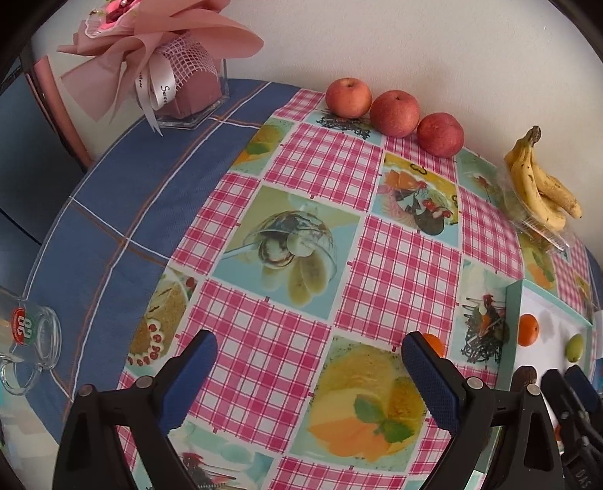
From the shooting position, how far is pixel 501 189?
0.867 ft

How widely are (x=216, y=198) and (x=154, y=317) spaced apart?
0.143m

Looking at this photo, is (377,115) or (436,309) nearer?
(436,309)

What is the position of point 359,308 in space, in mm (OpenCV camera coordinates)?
(52, 57, 205)

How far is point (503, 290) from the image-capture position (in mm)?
215

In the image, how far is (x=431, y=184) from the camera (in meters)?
0.276

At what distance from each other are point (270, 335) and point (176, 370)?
12.4cm

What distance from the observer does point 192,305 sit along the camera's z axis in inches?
7.75

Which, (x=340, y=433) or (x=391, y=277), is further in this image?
(x=391, y=277)

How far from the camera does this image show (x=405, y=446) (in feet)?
0.468

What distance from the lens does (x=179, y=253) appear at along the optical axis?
0.219m

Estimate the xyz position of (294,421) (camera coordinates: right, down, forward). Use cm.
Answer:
(-0.6, 14.4, 15.6)

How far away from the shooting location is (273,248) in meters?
0.227

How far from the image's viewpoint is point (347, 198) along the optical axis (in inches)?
10.06

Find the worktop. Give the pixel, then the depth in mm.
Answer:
(342, 231), 237 mm

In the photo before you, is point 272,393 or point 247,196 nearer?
point 272,393

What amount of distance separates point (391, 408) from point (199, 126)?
1.425ft

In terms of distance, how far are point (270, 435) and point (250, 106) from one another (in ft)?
1.431
